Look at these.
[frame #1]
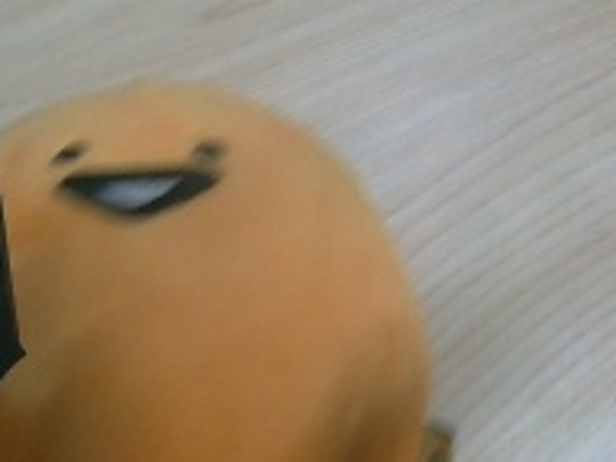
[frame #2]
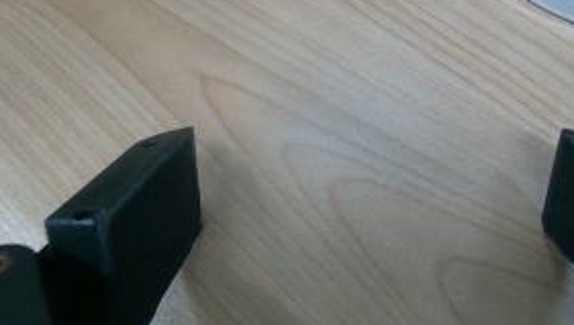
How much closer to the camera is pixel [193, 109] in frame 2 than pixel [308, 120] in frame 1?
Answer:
12.7 centimetres
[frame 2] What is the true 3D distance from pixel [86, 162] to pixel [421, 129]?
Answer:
approximately 8.3 centimetres
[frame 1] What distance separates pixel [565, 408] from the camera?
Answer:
approximately 21.1 centimetres
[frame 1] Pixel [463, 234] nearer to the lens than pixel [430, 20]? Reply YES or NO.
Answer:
YES
